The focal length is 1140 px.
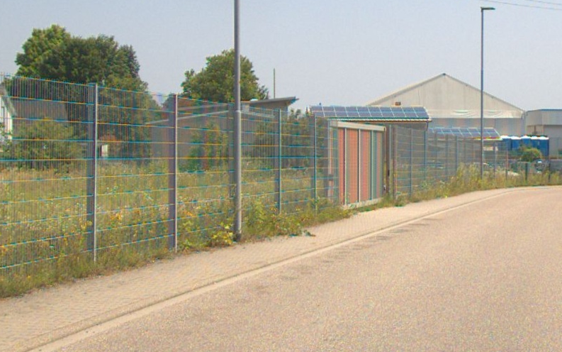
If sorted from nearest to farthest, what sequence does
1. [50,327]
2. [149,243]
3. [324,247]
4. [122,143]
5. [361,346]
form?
[361,346] < [50,327] < [122,143] < [149,243] < [324,247]

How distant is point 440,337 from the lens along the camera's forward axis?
9395mm

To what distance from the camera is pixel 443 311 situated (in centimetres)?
1088

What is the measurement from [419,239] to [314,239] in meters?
1.97

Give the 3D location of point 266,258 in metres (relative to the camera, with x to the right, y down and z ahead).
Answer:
(-0.19, 1.05, 15.46)

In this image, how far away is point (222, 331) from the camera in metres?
9.80

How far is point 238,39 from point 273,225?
330cm

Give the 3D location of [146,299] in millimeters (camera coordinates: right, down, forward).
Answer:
(-1305, 1146, 11472)

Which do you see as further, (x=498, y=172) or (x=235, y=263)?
(x=498, y=172)

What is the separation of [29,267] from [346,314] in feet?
12.2

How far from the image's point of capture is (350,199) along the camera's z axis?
2747 cm

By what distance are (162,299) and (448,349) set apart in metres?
3.58

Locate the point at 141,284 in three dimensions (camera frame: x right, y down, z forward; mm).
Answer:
(-1482, 1110, 12566)

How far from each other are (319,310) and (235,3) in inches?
317

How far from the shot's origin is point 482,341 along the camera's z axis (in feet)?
30.1

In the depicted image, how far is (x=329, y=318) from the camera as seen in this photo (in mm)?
10516

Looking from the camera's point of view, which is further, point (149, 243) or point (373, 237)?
point (373, 237)

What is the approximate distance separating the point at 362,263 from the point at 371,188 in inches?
567

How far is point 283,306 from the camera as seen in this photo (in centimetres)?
1126

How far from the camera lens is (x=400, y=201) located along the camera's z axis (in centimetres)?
3088

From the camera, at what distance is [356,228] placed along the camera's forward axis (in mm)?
21499

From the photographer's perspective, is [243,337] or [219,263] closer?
[243,337]

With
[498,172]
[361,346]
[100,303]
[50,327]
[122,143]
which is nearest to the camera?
[361,346]
